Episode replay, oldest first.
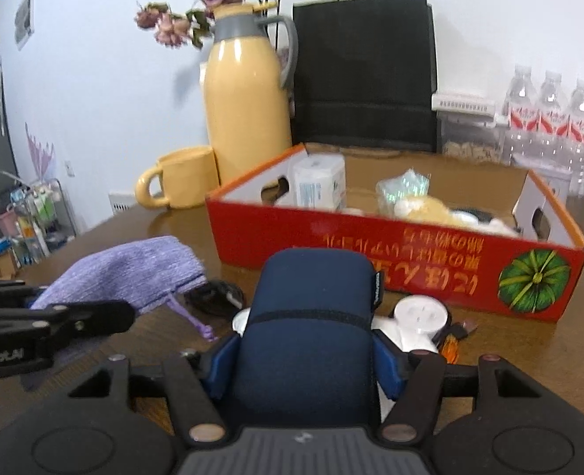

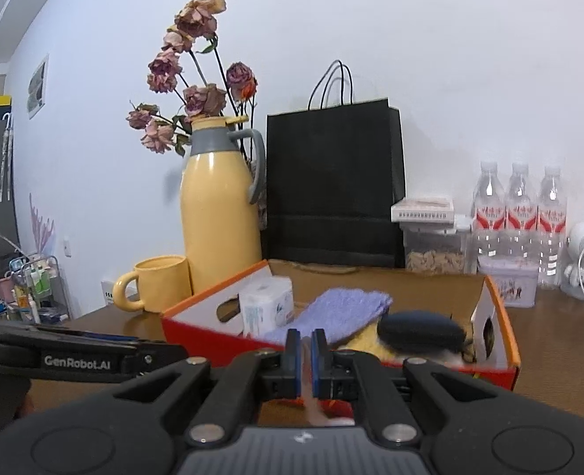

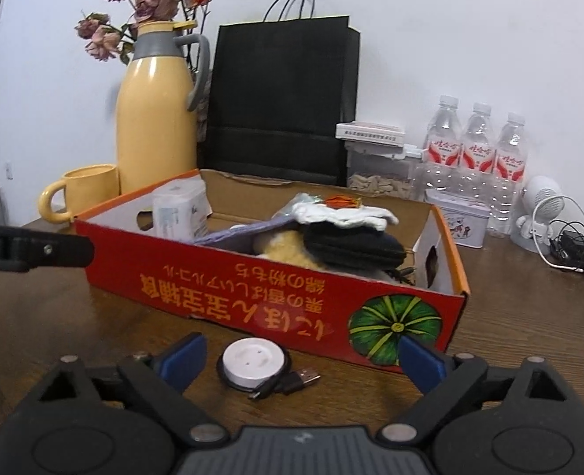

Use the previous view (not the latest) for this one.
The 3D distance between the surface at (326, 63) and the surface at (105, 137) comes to 91.4 cm.
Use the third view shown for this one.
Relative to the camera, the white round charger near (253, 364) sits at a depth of 20.1 cm.
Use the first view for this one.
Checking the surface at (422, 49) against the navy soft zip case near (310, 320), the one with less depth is the navy soft zip case near (310, 320).
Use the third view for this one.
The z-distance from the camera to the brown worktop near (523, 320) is 27.2 cm.
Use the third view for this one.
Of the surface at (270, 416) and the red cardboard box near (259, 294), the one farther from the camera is the red cardboard box near (259, 294).
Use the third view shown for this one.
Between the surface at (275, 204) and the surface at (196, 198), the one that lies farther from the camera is the surface at (275, 204).
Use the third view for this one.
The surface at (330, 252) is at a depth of 22.2 cm.
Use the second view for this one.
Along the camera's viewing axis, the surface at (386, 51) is 58.0 cm out.
